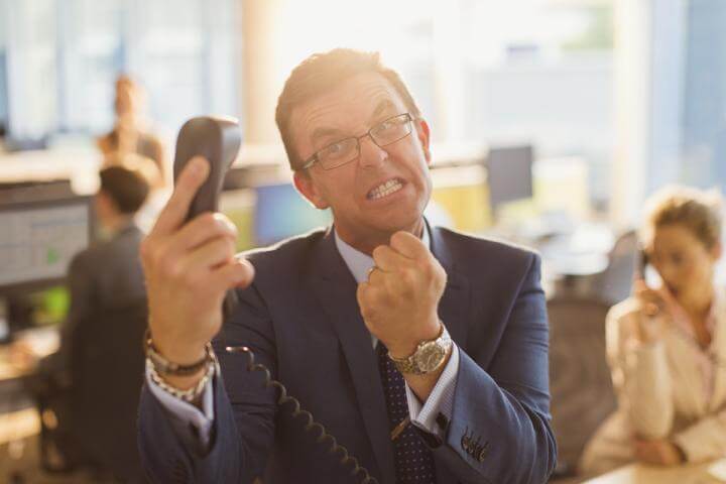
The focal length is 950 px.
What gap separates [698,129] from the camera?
22.3ft

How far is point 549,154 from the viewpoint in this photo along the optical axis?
9156mm

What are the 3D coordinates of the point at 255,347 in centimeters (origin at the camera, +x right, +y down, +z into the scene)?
(-16, 15, 137)

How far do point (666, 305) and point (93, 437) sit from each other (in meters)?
2.07

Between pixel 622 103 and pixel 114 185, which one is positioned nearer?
pixel 114 185

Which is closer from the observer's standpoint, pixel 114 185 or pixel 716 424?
pixel 716 424

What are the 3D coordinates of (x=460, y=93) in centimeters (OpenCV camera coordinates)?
(93, -142, 904)

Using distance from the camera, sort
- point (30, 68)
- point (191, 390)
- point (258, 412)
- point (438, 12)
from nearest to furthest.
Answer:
point (191, 390)
point (258, 412)
point (438, 12)
point (30, 68)

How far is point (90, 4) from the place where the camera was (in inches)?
479

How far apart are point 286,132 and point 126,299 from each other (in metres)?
2.54

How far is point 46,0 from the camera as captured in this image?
12.1m

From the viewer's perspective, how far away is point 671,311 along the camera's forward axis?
7.90ft

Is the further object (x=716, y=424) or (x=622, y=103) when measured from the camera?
(x=622, y=103)

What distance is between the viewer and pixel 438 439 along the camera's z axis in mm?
1171

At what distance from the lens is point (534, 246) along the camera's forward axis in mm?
5758

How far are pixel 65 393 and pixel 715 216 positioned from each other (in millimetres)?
2269

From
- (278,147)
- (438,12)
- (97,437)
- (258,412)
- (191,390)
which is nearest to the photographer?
(191,390)

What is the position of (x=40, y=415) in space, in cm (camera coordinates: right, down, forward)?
(-130, 70, 380)

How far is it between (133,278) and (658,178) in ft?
15.3

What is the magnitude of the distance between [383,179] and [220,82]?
472 inches

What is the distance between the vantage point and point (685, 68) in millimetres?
6859

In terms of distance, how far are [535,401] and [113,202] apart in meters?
2.79

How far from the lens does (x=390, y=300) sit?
103cm
